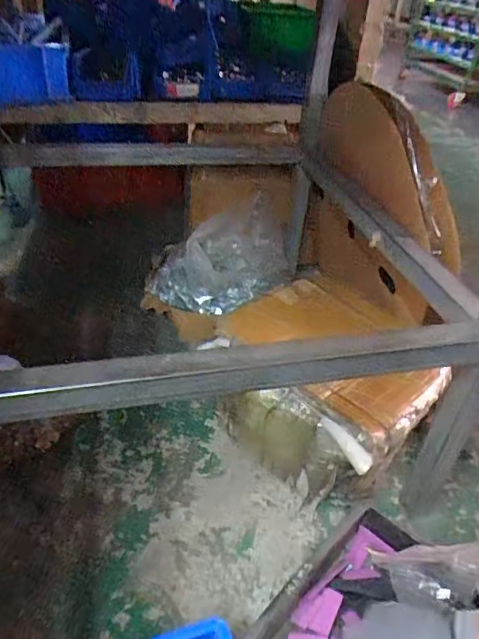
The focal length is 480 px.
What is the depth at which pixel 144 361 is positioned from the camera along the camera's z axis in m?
0.398

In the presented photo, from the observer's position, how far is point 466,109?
2515 millimetres

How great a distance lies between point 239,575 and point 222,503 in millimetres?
93

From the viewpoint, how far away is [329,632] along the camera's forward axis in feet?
1.645

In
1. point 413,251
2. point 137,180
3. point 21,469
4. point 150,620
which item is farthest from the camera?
point 137,180

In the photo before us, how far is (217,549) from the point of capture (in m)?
0.579

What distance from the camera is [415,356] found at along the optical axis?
0.436 m

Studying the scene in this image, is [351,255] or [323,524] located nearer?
[323,524]

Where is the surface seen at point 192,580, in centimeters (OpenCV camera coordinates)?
(-5.4, 29.6, 54.8)

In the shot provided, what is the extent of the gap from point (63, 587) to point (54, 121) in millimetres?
721

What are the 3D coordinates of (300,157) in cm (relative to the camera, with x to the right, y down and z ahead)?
(10.6, -28.1, 83.8)

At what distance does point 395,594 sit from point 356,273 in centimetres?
63.5

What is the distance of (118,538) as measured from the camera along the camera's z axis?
584 millimetres

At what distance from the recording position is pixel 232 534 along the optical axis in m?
0.595

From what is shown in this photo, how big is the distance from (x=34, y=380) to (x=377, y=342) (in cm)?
28.7

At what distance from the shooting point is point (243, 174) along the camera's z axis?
2.931 feet

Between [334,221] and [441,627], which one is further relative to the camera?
[334,221]

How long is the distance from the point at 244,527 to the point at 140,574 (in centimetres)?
13.4

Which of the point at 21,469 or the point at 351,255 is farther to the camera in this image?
the point at 351,255

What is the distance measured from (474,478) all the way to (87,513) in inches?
20.86

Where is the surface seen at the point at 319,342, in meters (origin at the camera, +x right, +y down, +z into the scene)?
(0.071, 0.020, 0.431)

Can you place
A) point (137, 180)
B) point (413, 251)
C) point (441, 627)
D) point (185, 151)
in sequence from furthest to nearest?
1. point (137, 180)
2. point (185, 151)
3. point (413, 251)
4. point (441, 627)

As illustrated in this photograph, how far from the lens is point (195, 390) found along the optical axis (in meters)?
0.395
